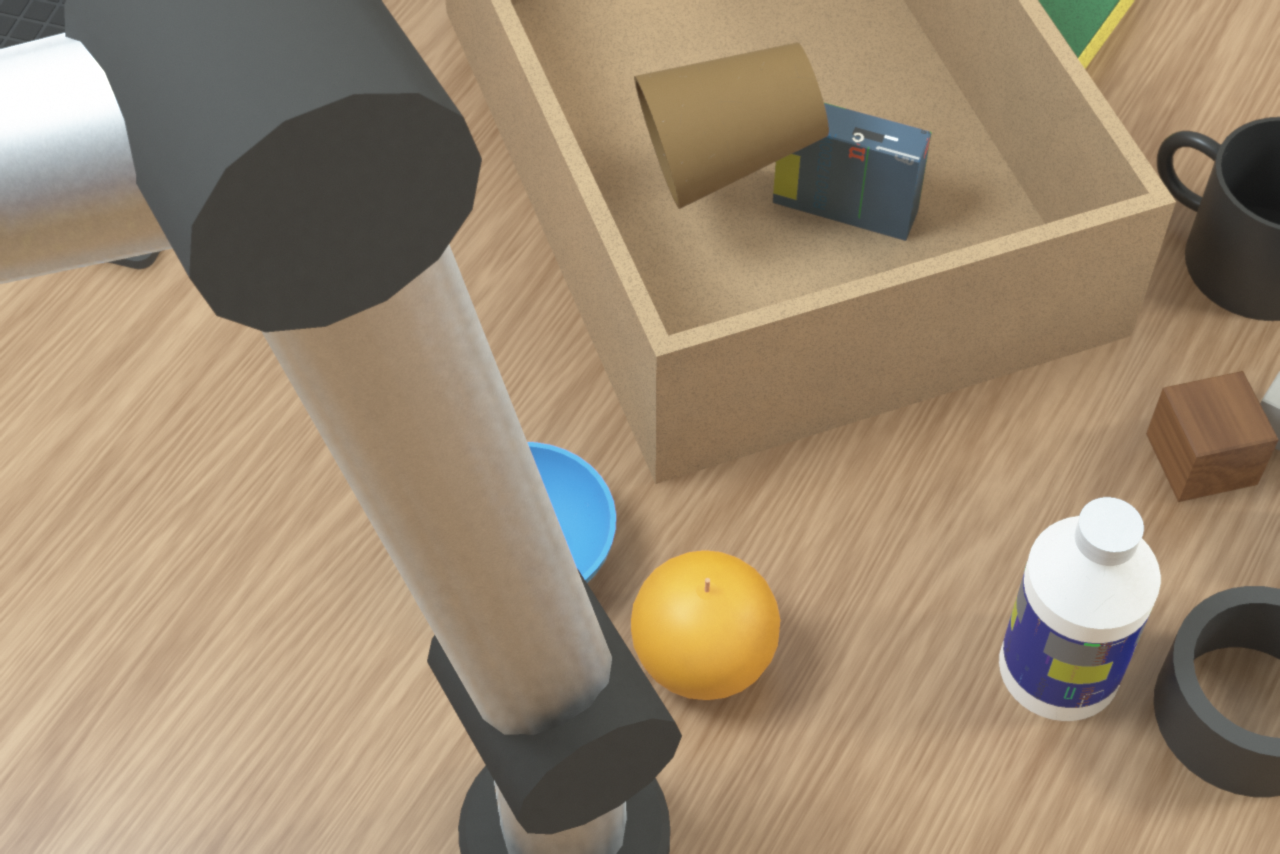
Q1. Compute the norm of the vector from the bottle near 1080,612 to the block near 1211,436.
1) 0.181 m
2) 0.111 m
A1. 1

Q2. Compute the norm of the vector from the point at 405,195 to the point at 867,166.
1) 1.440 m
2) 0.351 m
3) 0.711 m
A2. 3

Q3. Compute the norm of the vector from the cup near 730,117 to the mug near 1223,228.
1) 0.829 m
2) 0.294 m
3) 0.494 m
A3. 2

